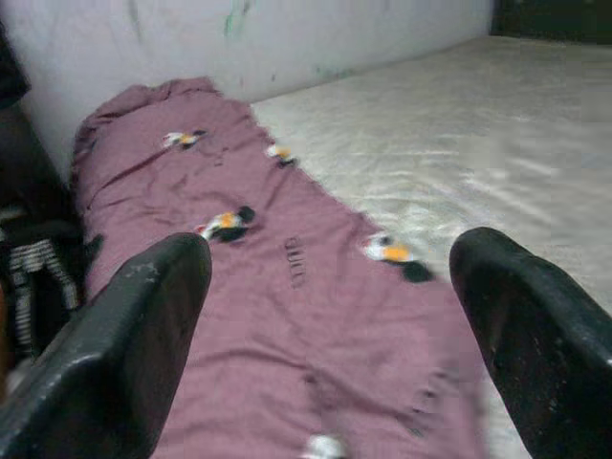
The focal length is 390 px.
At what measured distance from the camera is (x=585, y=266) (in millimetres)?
570

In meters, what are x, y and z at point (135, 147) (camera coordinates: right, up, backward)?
(-0.465, 0.218, -1.050)

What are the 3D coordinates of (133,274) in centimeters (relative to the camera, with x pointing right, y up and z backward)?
(-3.3, -0.9, -7.4)

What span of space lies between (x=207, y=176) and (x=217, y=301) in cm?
40.9

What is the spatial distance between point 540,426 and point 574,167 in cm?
89.2

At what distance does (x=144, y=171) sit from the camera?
3.225 feet

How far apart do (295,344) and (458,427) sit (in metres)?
0.212

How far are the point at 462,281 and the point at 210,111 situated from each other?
3.978ft

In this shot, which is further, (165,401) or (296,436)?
(296,436)

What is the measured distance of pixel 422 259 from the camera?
0.638 m

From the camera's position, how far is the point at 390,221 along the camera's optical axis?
73.2 cm

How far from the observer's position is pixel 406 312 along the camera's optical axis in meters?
0.520

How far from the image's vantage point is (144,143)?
1063 mm

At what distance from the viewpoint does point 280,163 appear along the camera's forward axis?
3.048 ft

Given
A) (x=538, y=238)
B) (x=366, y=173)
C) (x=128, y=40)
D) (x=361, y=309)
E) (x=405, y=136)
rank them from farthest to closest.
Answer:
(x=128, y=40), (x=405, y=136), (x=366, y=173), (x=538, y=238), (x=361, y=309)

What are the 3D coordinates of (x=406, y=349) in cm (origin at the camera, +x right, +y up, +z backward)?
(10.3, -12.6, -40.4)

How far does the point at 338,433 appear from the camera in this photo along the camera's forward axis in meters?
0.366

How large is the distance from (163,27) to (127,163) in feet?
1.703

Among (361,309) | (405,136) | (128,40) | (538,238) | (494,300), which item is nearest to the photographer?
(494,300)

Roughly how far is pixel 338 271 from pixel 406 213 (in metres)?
0.223

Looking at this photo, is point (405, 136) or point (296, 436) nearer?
point (296, 436)

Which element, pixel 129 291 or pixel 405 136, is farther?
pixel 405 136

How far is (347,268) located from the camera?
604 millimetres
